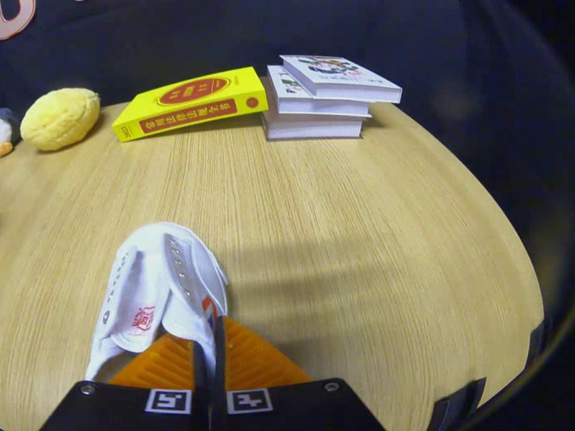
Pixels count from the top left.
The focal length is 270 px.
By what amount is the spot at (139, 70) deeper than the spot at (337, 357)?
Roughly 34.6 cm.

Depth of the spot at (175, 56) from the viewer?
Roughly 52.1 cm.

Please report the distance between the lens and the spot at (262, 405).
Roughly 6.4 cm.

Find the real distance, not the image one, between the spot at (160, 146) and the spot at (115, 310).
Roughly 32.7 cm.

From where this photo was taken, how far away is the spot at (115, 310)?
Roughly 11.5 cm.

